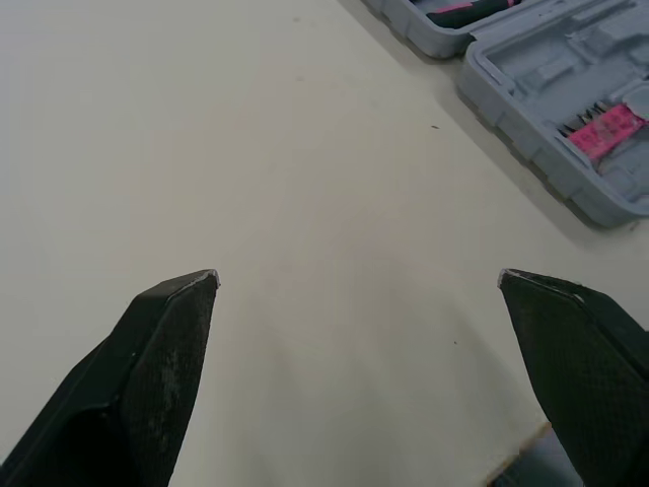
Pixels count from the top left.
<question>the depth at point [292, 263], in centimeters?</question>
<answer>Approx. 16.7 centimeters.</answer>
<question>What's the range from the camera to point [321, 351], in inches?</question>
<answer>Approx. 6.0 inches.</answer>
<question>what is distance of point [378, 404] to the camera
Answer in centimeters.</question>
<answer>Approx. 14.6 centimeters.</answer>
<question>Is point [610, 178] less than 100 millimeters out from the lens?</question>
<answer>No.</answer>
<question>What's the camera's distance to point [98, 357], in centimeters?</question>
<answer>Approx. 6.1 centimeters.</answer>
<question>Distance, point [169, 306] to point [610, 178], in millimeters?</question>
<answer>Approx. 214 millimeters.</answer>
